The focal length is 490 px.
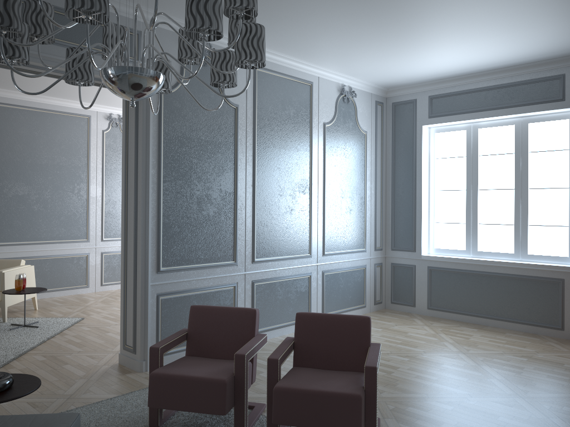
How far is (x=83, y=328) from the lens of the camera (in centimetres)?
506

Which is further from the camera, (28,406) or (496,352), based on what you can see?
(496,352)

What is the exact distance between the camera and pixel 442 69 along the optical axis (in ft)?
17.2

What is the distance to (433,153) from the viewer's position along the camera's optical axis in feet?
19.5

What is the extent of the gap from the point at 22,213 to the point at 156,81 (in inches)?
222

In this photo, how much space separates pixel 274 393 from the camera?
247 centimetres

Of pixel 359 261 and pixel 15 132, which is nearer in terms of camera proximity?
pixel 359 261

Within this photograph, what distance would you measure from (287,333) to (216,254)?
124 cm

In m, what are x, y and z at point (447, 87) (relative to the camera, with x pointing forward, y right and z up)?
(5.67, 1.87, 1.35)

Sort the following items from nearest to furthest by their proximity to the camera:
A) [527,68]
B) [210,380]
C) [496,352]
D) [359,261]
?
1. [210,380]
2. [496,352]
3. [527,68]
4. [359,261]

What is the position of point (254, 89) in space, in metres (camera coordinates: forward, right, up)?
(4.58, -0.28, 1.07)

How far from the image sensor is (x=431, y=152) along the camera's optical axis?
597cm

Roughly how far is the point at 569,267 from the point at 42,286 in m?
6.37

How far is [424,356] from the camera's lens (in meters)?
4.20

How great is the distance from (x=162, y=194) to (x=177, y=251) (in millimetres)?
480

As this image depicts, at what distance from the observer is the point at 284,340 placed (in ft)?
9.65

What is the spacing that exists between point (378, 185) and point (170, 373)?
4.04 metres

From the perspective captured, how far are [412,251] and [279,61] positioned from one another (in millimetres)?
2760

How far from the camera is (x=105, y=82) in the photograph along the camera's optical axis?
1.77 metres

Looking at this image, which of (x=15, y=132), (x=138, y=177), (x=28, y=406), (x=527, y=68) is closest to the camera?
(x=28, y=406)

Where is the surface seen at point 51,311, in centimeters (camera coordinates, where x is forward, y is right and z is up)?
(592, -280, -127)

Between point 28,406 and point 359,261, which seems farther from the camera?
point 359,261

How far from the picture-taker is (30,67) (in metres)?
3.25
